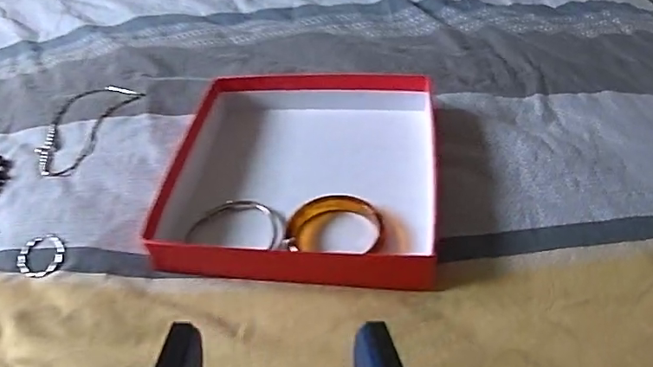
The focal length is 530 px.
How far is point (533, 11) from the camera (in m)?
0.65
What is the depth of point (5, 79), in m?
0.67
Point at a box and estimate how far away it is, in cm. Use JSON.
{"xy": [274, 140], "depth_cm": 48.2}
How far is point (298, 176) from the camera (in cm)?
44.5
